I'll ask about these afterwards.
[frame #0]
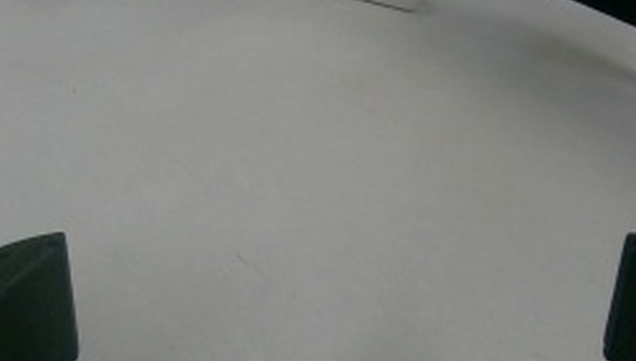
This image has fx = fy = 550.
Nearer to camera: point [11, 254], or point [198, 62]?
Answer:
point [11, 254]
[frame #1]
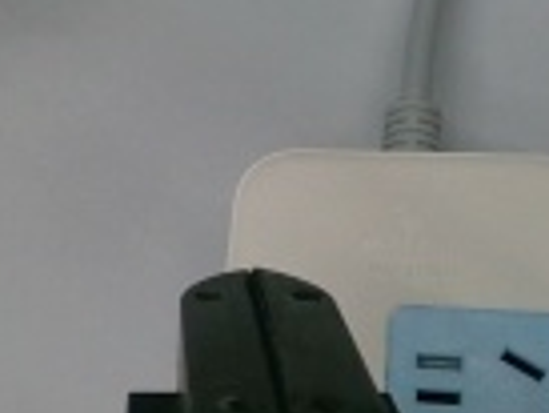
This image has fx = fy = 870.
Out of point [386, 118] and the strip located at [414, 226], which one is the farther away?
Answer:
point [386, 118]
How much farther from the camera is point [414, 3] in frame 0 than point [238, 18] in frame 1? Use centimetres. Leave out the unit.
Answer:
17
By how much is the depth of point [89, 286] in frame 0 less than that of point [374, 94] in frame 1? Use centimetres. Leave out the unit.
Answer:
5
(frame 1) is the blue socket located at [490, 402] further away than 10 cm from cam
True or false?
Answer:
true
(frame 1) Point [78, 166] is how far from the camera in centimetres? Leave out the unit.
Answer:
22
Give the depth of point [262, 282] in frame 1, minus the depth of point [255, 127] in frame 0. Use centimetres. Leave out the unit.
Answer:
-15
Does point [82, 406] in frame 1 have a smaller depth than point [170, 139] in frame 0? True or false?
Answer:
true
